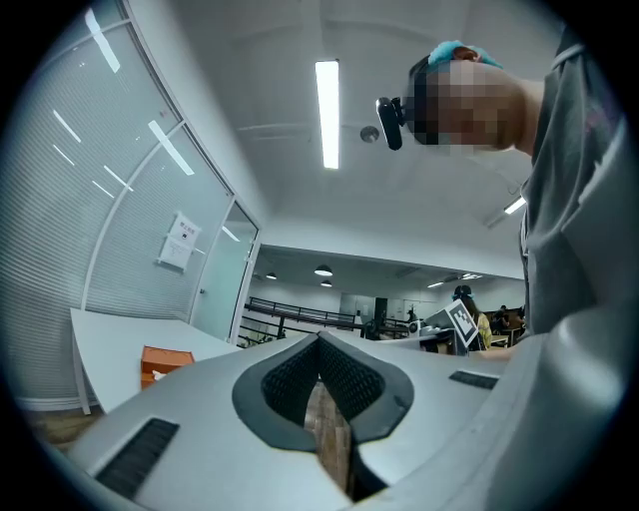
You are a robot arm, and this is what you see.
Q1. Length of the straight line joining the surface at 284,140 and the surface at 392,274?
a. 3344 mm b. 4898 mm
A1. b

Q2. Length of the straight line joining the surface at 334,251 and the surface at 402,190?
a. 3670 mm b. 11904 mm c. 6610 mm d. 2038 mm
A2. d

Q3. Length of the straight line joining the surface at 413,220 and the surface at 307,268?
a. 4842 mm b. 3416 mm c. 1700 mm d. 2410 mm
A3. b

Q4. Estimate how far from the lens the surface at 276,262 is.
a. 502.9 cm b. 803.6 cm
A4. a

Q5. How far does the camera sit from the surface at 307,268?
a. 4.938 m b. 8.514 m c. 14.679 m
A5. a

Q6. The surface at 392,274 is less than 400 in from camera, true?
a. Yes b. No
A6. a

